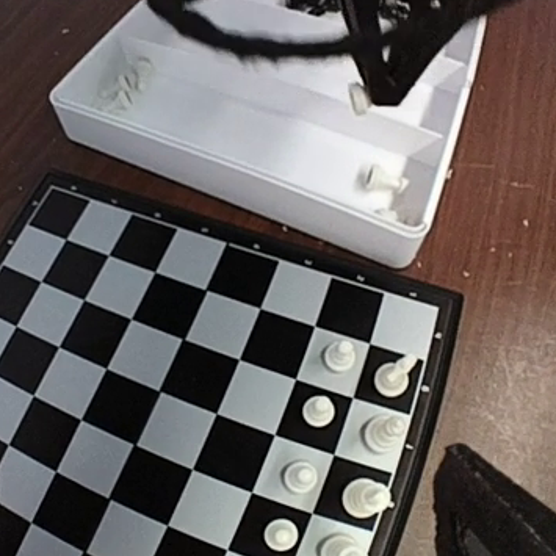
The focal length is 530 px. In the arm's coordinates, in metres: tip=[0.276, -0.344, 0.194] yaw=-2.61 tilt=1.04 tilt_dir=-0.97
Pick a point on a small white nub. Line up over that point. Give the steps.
Small white nub: pixel (282, 533)
Where the gripper would land: (252, 511)
Offset right in the picture ≈ 0.014 m
Offset up in the picture ≈ -0.012 m
Picture right, in the arm's axes = (cos(yaw), sin(yaw)) = (cos(-2.61), sin(-2.61)) = (-0.862, -0.507)
Picture up, in the arm's axes = (-sin(yaw), cos(yaw)) = (0.507, -0.862)
Move = offset right × picture right + offset up × picture up = 0.014 × (-0.862, -0.507) + (-0.012) × (0.507, -0.862) = (-0.018, 0.003) m
Target = tip + move = (0.276, -0.344) + (-0.018, 0.003) = (0.258, -0.341) m
Distance to move = √((-0.018)² + 0.003²) = 0.018 m
Already lined up (within 0.02 m)? 0.018 < 0.02, so yes
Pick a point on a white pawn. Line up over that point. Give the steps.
White pawn: pixel (393, 373)
Where the gripper would land: (252, 511)
Offset right in the picture ≈ 0.069 m
Offset up in the picture ≈ 0.060 m
Picture right, in the arm's axes = (cos(yaw), sin(yaw)) = (cos(-2.61), sin(-2.61)) = (-0.862, -0.507)
Picture up, in the arm's axes = (-sin(yaw), cos(yaw)) = (0.507, -0.862)
Move = offset right × picture right + offset up × picture up = 0.069 × (-0.862, -0.507) + 0.060 × (0.507, -0.862) = (-0.029, -0.087) m
Target = tip + move = (0.276, -0.344) + (-0.029, -0.087) = (0.247, -0.431) m
Distance to move = √((-0.029)² + (-0.087)²) = 0.092 m
Already lined up (within 0.02 m)? 0.092 ≥ 0.02, so no
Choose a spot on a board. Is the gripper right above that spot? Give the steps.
Board: pixel (129, 357)
Where the gripper would land: (252, 511)
Offset right in the picture ≈ -0.066 m
Offset up in the picture ≈ 0.081 m
Picture right, in the arm's axes = (cos(yaw), sin(yaw)) = (cos(-2.61), sin(-2.61)) = (-0.862, -0.507)
Picture up, in the arm's axes = (-sin(yaw), cos(yaw)) = (0.507, -0.862)
Move = offset right × picture right + offset up × picture up = -0.066 × (-0.862, -0.507) + 0.081 × (0.507, -0.862) = (0.098, -0.036) m
Target = tip + move = (0.276, -0.344) + (0.098, -0.036) = (0.374, -0.380) m
Distance to move = √(0.098² + (-0.036)²) = 0.104 m
Lined up (within 0.02 m)? 0.104 ≥ 0.02, so no
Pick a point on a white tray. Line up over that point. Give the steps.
White tray: pixel (265, 137)
Where the gripper would land: (252, 511)
Offset right in the picture ≈ 0.014 m
Offset up in the picture ≈ 0.242 m
Picture right, in the arm's axes = (cos(yaw), sin(yaw)) = (cos(-2.61), sin(-2.61)) = (-0.862, -0.507)
Picture up, in the arm's axes = (-sin(yaw), cos(yaw)) = (0.507, -0.862)
Move = offset right × picture right + offset up × picture up = 0.014 × (-0.862, -0.507) + 0.242 × (0.507, -0.862) = (0.111, -0.216) m
Target = tip + move = (0.276, -0.344) + (0.111, -0.216) = (0.387, -0.560) m
Distance to move = √(0.111² + (-0.216)²) = 0.243 m
Already lined up (within 0.02 m)? 0.243 ≥ 0.02, so no
